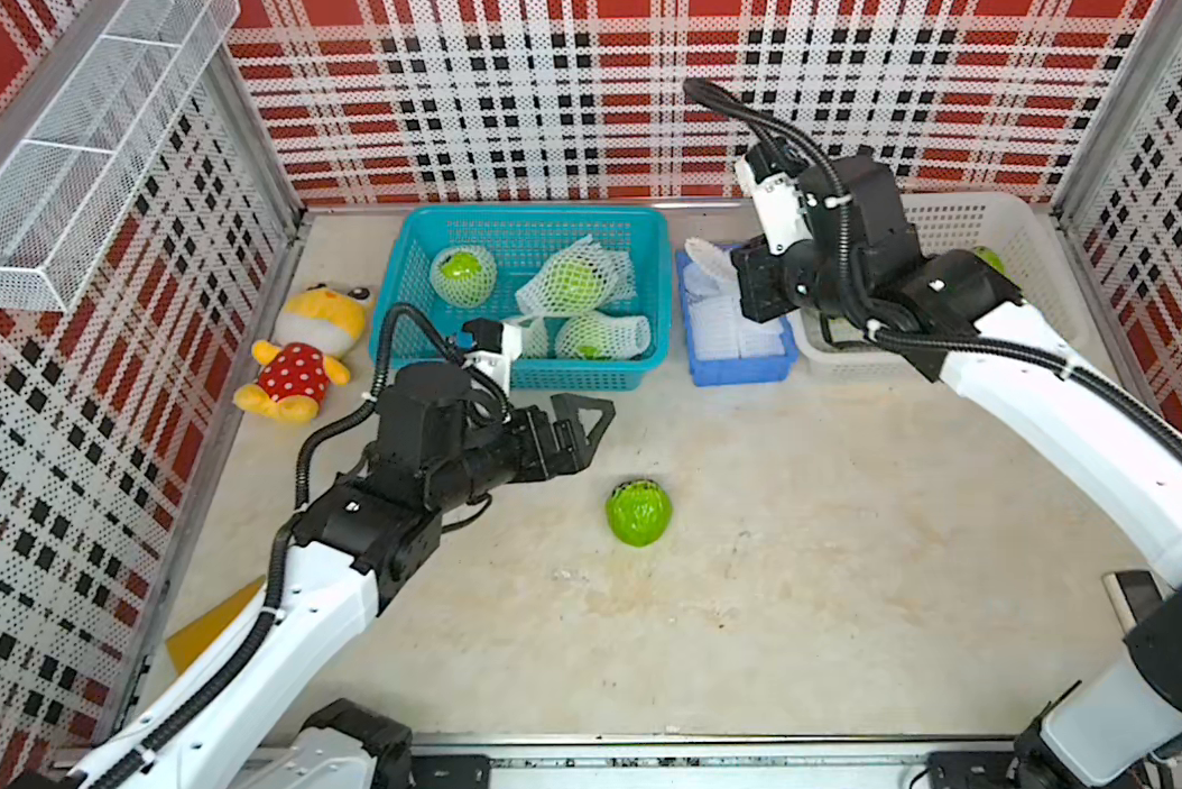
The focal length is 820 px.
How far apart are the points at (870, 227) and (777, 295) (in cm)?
13.7
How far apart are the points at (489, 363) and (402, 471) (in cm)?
14.3
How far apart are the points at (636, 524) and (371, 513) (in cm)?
34.9
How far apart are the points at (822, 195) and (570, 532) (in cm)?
52.0
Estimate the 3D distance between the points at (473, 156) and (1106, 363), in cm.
91.8
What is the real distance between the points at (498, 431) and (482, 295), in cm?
41.7
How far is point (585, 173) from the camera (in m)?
1.257
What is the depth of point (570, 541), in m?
0.911
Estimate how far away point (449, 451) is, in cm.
62.4
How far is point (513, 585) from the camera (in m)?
0.880
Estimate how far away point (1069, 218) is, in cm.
125.1
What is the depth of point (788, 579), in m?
0.884
